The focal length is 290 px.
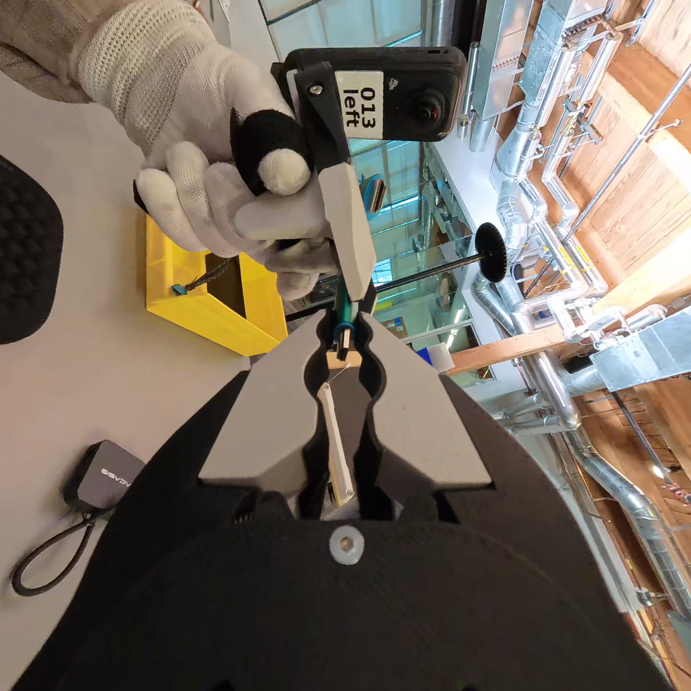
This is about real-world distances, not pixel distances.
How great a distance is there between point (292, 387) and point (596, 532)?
514.8 cm

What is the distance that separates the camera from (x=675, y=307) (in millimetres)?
2151

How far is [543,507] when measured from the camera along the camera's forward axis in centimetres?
5.9

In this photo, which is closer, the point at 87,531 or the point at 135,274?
the point at 87,531

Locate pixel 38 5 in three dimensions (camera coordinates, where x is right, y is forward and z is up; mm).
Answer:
(-153, 145, 170)

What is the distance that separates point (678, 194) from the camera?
2189 millimetres

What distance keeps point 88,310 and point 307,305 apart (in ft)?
13.974

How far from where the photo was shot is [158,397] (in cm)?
38.8

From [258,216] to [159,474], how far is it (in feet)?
0.363

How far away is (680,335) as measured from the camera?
63.00 inches

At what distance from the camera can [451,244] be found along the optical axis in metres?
3.429

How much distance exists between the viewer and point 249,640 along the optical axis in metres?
0.040

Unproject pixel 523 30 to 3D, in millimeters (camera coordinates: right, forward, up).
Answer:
(1564, 2554, 2779)

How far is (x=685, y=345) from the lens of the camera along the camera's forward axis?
1589 millimetres

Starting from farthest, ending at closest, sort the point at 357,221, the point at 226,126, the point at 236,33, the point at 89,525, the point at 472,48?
the point at 236,33 > the point at 472,48 > the point at 89,525 > the point at 226,126 > the point at 357,221

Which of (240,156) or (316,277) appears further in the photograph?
(316,277)

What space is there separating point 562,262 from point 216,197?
3.386 m
